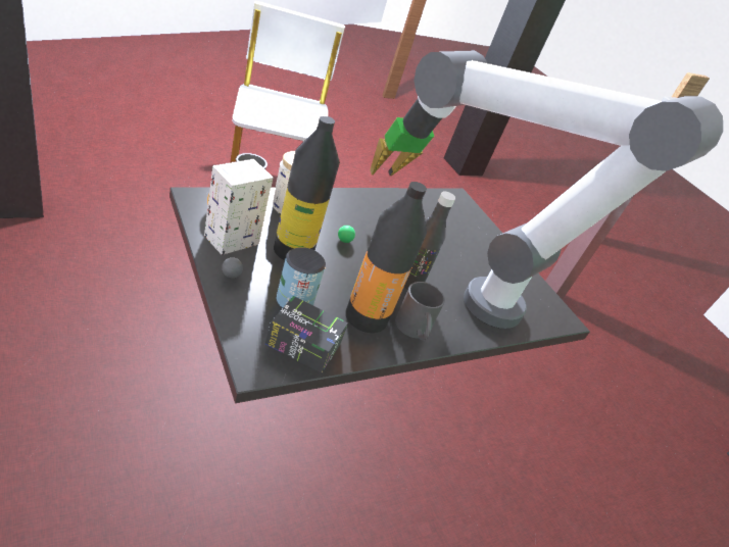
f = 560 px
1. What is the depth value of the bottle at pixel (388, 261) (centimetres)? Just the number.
98.2
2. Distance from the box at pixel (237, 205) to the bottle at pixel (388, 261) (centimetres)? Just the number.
32.3
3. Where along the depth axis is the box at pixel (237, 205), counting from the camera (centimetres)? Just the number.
108.4
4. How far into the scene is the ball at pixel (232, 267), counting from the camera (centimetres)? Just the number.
107.5
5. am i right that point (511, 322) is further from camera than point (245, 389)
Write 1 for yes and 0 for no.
1
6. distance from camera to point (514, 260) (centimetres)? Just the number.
112.2
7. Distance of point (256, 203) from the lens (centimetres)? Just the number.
111.7
